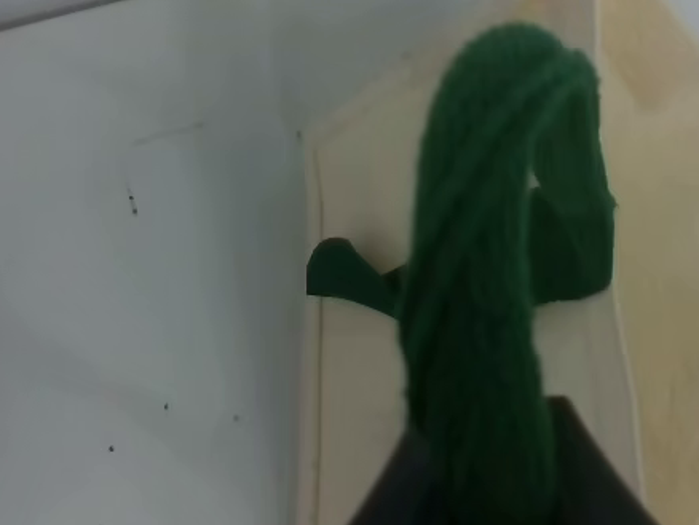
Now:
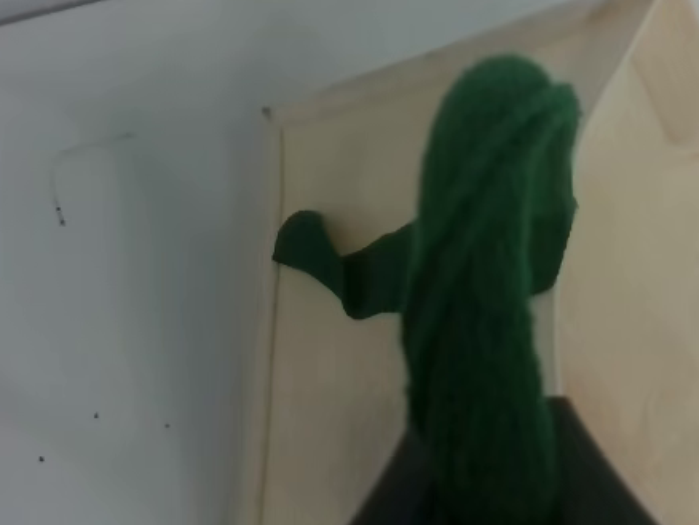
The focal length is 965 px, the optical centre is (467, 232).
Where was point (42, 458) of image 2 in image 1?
[113, 448]
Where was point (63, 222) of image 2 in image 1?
[135, 211]
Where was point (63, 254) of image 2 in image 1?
[135, 243]
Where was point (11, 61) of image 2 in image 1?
[85, 48]
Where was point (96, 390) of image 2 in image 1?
[167, 381]
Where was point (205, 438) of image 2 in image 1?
[274, 431]
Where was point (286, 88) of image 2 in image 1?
[358, 76]
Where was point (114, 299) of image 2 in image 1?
[185, 289]
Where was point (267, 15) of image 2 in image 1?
[339, 0]
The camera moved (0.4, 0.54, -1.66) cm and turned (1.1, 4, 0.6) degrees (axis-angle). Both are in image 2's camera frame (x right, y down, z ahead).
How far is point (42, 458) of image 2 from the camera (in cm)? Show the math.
Same point in image 1: (113, 448)
Lens distortion: small
With the camera's turn undone = (113, 448) rotated by (-1.1, -4, -0.6) degrees = (35, 478)
Shift in y = 478 - 458 = 20 px
Pixels from centre = 478 - 232 = 246 px
Depth = (focal length * move down - pixels from centre * move ahead) / shift = (965 * 0.54 - 246 * (-1.66)) / 20 = (521.1 - (-408.36)) / 20 = 929.46 / 20 = 46.5 cm
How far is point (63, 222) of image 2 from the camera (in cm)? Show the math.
Same point in image 1: (135, 211)
Lens distortion: small
With the camera's turn undone = (135, 211) rotated by (-1.1, -4, -0.6) degrees = (58, 233)
Shift in y = 233 - 222 = 11 px
Pixels from centre = 233 - 232 = 1 px
Depth = (focal length * move down - pixels from centre * move ahead) / shift = (965 * 0.54 - 1 * (-1.66)) / 11 = (521.1 - (-1.66)) / 11 = 522.76 / 11 = 47.5 cm
